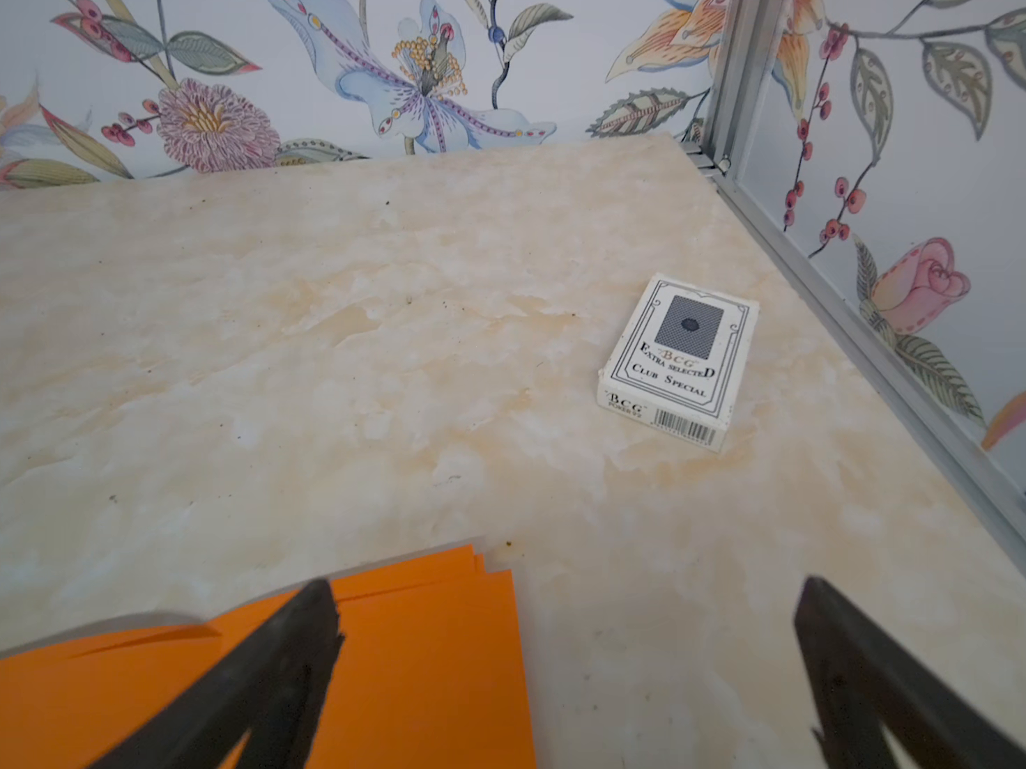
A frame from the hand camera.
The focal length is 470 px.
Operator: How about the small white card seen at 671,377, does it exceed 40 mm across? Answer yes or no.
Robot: yes
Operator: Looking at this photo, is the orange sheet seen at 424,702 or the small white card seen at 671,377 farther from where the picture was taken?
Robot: the small white card
